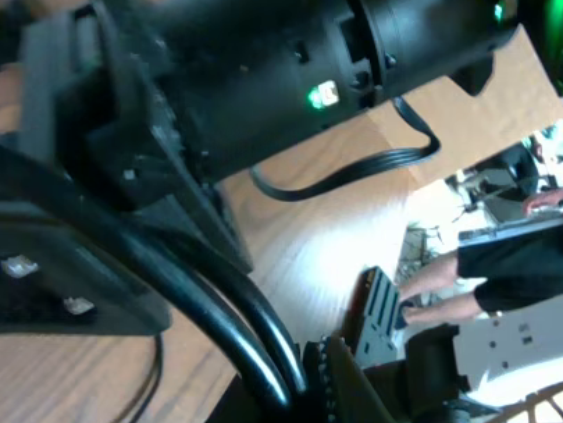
> Which is nearer to the camera, would you say: the surface at [446, 333] or the surface at [129, 290]?
The surface at [129, 290]
> Work out how far the surface at [524, 363] is from the camera's viewpoint. Roughly is fine.
337 millimetres
> What depth would a depth sensor at the camera report for the surface at [274, 361]? Roughly is fine.
79 millimetres
> From where the camera is, is the surface at [96, 384] the more distant one compared to the surface at [371, 59]? Write 1 for yes and 0 for no.
1
> In the actual world, the surface at [96, 384] is how far from the surface at [274, 361]? Roughly is fine.
297 millimetres
> the depth at the surface at [82, 322]? Roughly is fine.
122 millimetres
